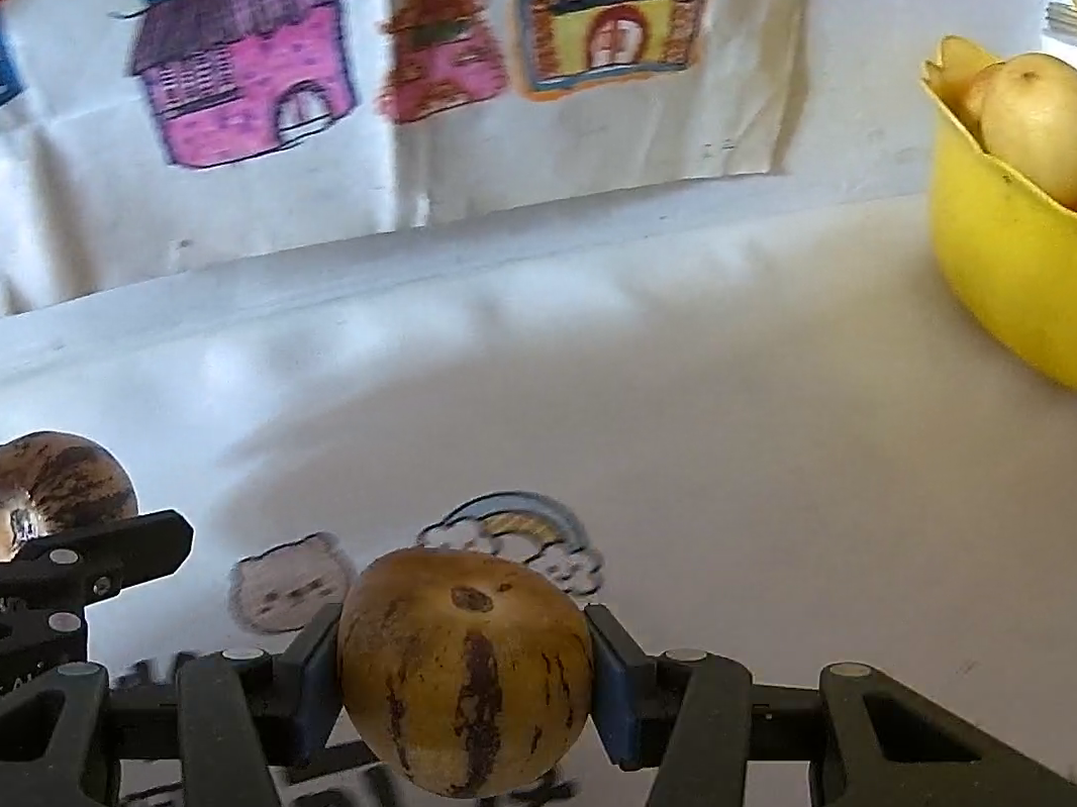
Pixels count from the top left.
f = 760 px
Prompt: Tap the large yellow fruit at pixel x=1043, y=122 on its left side, camera view. Does the large yellow fruit at pixel x=1043, y=122 end up closer or farther, relative to the small brown round fruit at pixel x=465, y=661?
Response: farther

Prompt: Seen from the reverse side of a transparent slide of this photo, which side of the small brown round fruit at pixel x=465, y=661 is the large yellow fruit at pixel x=1043, y=122 on: right or left?
Response: left

Prompt: A shout from the camera bounces off each object. Which of the large yellow fruit at pixel x=1043, y=122 or the small brown round fruit at pixel x=465, y=661 sends its echo back quicker?
Response: the small brown round fruit

Prompt: After exchanging the positions of the small brown round fruit at pixel x=465, y=661 and the large yellow fruit at pixel x=1043, y=122, would the camera see the large yellow fruit at pixel x=1043, y=122 as the nearer of the two?
Response: yes

